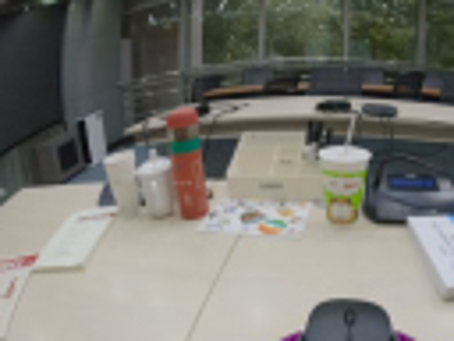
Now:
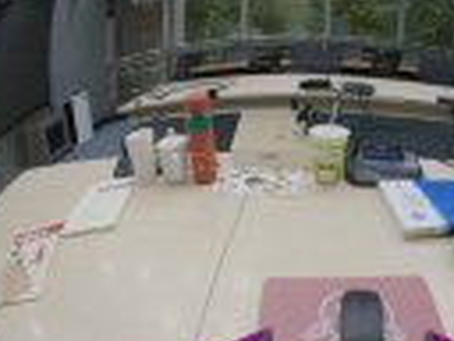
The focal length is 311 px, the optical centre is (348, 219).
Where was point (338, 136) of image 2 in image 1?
[355, 160]
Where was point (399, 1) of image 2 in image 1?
[417, 23]
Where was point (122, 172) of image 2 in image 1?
[106, 199]
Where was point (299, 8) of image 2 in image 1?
[319, 33]
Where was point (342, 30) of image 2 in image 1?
[362, 53]
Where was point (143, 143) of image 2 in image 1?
[124, 167]
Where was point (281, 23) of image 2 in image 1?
[301, 48]
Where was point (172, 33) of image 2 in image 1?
[189, 55]
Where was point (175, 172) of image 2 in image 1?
[157, 203]
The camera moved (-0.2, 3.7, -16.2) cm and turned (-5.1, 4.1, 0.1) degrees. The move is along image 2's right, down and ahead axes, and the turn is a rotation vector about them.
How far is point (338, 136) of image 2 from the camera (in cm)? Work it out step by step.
Same point in image 1: (355, 160)
Lens distortion: small
Corrected for the turn = (355, 160) rotated by (5.1, -4.1, -0.1) degrees = (332, 131)
Disparity in x = 332 - 338 = -6 px, too small to triangulate
Estimated depth ≈ 67.2 cm
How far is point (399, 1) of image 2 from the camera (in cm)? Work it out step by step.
Same point in image 1: (417, 23)
Lens distortion: too large to triangulate
Estimated depth ≈ 441.4 cm
